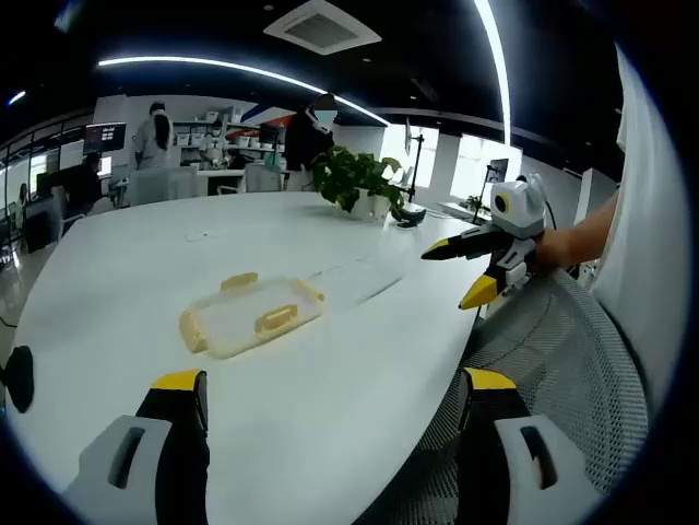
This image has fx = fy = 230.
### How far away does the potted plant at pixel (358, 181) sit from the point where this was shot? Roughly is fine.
It's about 825 mm away.

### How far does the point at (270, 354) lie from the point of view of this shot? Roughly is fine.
Close to 236 mm.

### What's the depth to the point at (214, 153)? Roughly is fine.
3325 mm from the camera.

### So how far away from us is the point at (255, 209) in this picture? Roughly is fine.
Estimated at 839 mm.

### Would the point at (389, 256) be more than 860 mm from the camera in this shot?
No.

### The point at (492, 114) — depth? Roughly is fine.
Somewhere near 3354 mm.

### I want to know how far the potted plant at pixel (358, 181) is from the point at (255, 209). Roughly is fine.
About 413 mm, straight-line.

